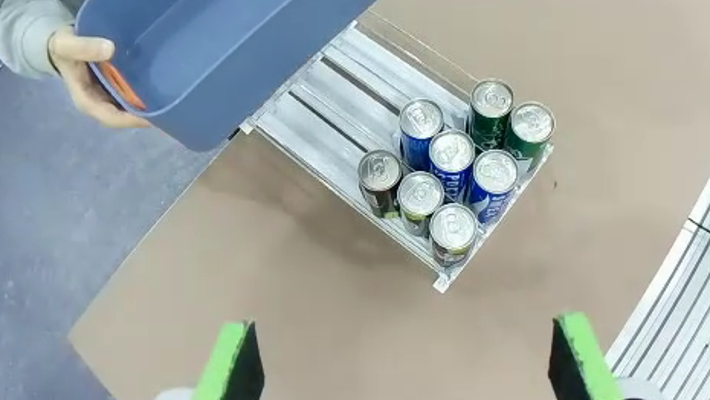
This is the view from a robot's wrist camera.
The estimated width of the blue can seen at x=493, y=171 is 0.045 meters.
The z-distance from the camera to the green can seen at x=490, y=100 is 0.630 meters.
